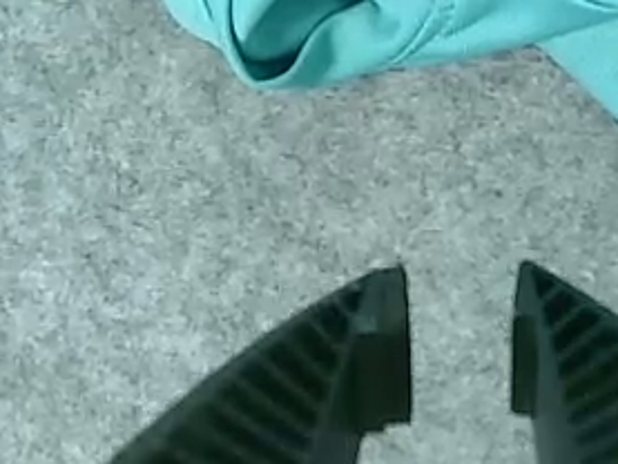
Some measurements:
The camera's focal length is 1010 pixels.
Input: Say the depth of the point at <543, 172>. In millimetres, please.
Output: 216 mm
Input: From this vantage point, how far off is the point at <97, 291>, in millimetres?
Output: 259 mm
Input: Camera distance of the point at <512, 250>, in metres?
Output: 0.220 m
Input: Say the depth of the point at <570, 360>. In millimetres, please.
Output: 116 mm
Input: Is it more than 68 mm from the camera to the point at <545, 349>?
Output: yes
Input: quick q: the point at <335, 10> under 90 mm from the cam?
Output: no
